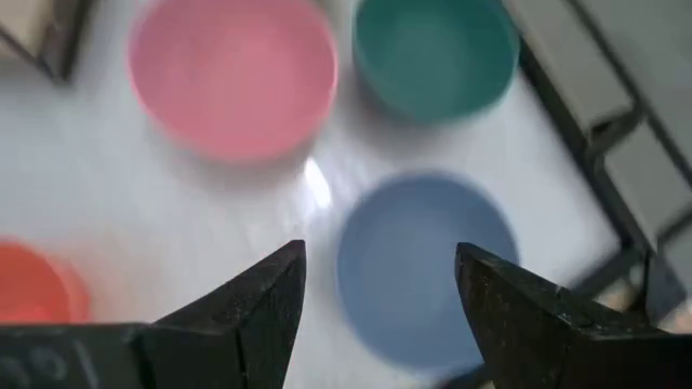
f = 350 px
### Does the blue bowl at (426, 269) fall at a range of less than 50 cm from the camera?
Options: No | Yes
Yes

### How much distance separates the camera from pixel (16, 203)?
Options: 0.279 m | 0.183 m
0.279 m

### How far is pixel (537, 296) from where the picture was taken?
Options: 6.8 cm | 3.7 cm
6.8 cm

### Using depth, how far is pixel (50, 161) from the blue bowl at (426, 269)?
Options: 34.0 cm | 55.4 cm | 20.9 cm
34.0 cm

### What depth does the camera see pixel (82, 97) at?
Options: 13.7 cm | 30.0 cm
30.0 cm

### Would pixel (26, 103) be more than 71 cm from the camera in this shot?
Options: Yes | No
No

